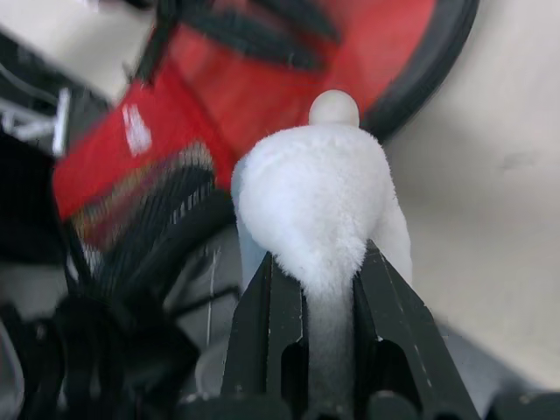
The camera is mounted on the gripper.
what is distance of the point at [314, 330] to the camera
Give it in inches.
2.6 inches.
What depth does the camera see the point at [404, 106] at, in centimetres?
15.6 centimetres.
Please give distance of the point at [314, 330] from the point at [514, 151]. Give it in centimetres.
13.8 centimetres.
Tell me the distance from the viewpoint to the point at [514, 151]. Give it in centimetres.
15.0 centimetres.
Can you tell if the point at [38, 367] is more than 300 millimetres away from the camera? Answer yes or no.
No.
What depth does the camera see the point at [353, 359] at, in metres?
0.066 metres.
